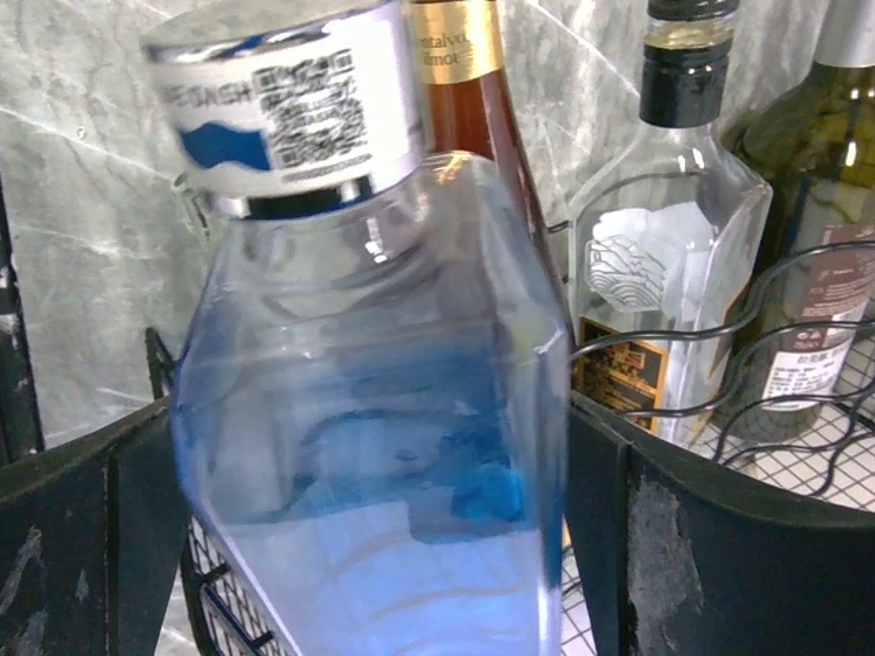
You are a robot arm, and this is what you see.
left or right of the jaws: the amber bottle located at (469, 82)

Right.

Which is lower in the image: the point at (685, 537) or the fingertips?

The point at (685, 537).

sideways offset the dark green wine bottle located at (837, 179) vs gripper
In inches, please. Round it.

Right: 8 inches.

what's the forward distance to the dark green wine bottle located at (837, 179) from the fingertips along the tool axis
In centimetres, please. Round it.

14 centimetres.

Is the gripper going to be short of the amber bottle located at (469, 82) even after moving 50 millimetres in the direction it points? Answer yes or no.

Yes.

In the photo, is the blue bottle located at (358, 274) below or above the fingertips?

Above.

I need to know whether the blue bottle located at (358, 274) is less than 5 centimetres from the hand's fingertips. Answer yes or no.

No.

